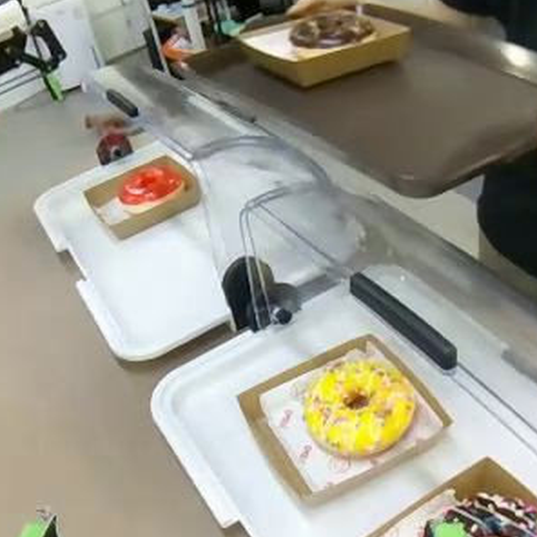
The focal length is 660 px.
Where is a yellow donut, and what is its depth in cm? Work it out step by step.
Location: (361, 403)
Edge pixels: (305, 408), (414, 408)
Apparent span = 414 - 305 = 109 px
Physical span ~ 9.4 cm
Distance from the camera = focal length * physical span / apparent span = 660 * 9.4 / 109 = 56.9 cm
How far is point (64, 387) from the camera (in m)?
0.699
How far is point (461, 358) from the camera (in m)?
0.373
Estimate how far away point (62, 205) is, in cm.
96.9
